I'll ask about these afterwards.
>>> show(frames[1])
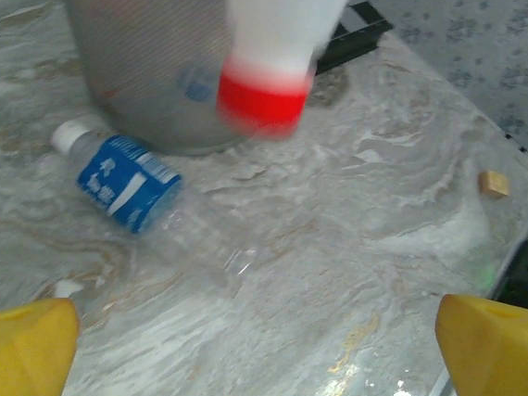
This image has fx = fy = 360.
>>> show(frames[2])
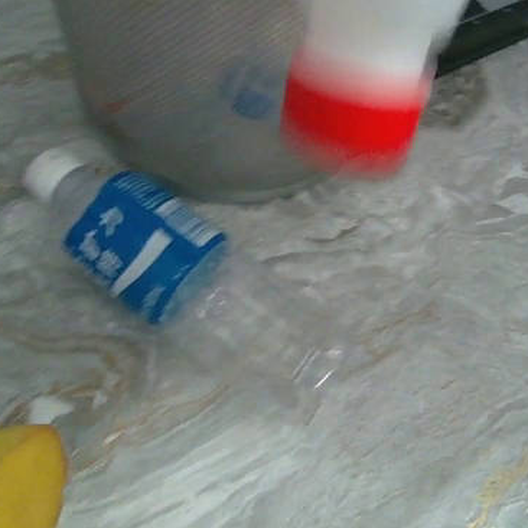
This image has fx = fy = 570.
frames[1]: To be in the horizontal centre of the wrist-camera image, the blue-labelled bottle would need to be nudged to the right.
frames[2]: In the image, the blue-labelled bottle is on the left.
